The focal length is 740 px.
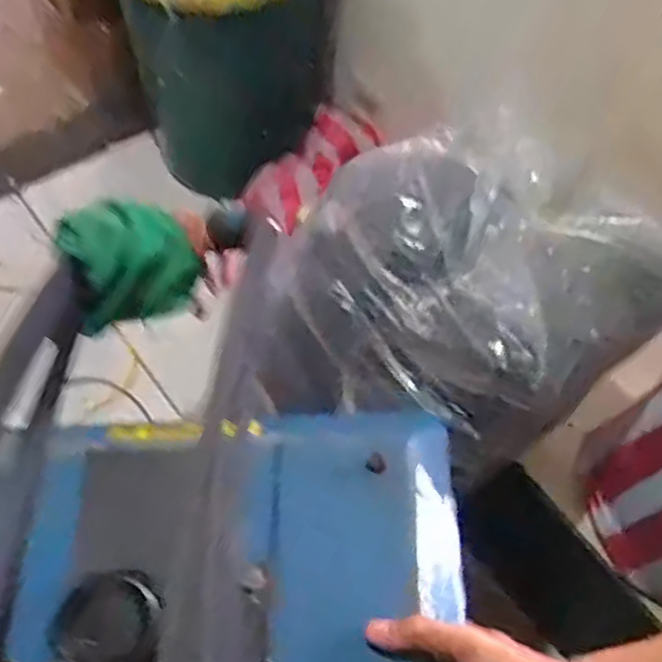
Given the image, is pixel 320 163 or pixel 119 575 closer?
pixel 119 575

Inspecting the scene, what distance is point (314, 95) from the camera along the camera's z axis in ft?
5.88

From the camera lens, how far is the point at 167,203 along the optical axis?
1.97 m

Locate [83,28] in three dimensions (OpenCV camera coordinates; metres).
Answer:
(-0.585, -0.680, 1.925)

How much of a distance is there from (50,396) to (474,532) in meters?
0.79

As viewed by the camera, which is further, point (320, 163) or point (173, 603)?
point (320, 163)

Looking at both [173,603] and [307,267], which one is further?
[307,267]

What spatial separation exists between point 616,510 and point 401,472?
617 mm

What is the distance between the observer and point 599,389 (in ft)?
3.32

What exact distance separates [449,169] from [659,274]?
11.97 inches

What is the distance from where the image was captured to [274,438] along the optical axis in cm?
51.1

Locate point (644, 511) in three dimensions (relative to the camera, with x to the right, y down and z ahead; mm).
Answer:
(424, 249, 960)

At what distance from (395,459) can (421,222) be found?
15.52 inches

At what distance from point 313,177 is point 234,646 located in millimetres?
1394

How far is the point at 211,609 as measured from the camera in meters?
0.44

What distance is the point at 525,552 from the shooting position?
3.547 ft

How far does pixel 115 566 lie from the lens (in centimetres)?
43.3

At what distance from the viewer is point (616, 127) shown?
66.96 inches

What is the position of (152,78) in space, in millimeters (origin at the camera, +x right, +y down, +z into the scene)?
(-410, -550, 1852)

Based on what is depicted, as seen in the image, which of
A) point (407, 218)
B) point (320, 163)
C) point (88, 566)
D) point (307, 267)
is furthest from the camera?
point (320, 163)

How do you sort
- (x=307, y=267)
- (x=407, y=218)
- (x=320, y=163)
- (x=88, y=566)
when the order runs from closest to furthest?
(x=88, y=566)
(x=407, y=218)
(x=307, y=267)
(x=320, y=163)

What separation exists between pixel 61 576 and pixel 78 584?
0.01 meters

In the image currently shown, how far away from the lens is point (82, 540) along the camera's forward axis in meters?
0.43
